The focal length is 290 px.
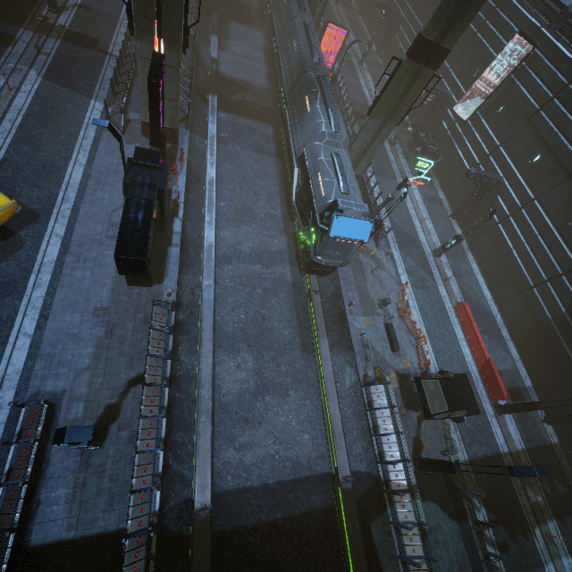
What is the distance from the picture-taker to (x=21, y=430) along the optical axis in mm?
10219

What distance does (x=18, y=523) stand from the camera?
8.88 meters

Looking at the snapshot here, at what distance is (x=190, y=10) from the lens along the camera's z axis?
2717 centimetres

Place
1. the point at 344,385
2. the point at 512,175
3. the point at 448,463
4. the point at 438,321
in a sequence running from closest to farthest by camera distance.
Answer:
1. the point at 448,463
2. the point at 344,385
3. the point at 438,321
4. the point at 512,175

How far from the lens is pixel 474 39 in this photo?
27.2m

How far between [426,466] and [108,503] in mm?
13972

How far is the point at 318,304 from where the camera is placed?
706 inches

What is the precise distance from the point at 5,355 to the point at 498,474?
65.4 feet

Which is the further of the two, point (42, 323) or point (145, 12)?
point (145, 12)

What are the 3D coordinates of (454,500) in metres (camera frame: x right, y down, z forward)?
(8.60, 10.93, 14.60)

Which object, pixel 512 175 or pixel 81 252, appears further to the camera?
pixel 512 175

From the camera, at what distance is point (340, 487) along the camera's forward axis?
1363 cm

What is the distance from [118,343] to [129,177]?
7442 mm

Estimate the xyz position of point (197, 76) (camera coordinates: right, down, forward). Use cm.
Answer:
(-762, -1797, 2452)

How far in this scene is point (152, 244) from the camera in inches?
573

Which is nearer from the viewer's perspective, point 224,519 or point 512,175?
point 224,519

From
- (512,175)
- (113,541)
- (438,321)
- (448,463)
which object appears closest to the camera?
(113,541)

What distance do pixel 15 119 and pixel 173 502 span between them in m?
21.4

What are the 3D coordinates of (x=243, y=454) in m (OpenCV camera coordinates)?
(-1.99, 7.89, 13.40)

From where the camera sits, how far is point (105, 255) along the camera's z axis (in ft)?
46.9

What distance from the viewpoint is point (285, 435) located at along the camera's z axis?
1441 centimetres

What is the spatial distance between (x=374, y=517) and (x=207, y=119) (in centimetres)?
2833

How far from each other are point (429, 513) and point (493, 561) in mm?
3973
